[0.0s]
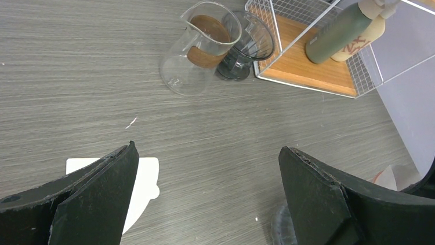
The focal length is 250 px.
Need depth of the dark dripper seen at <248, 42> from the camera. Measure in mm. The dark dripper seen at <248, 42> sits about 478 millimeters away.
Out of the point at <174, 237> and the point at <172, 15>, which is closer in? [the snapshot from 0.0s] The point at <174, 237>, I think.
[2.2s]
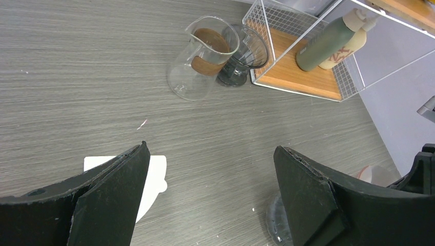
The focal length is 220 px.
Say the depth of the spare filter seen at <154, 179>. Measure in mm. Roughly 338 millimeters.
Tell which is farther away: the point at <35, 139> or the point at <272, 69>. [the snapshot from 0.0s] The point at <272, 69>, it's more distant.
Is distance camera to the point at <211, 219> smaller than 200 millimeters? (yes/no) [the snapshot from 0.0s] no
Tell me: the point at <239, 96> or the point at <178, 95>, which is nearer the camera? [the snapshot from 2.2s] It's the point at <178, 95>.
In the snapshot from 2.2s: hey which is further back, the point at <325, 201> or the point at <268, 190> Looks like the point at <268, 190>.
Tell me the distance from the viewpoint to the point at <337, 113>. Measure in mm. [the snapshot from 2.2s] Roughly 608 millimeters.
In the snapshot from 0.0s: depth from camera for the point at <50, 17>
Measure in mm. I'd say 369 millimeters.
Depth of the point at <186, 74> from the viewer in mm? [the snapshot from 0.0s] Its depth is about 395 millimeters.
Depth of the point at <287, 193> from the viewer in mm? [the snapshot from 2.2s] Somewhere near 125 millimeters.
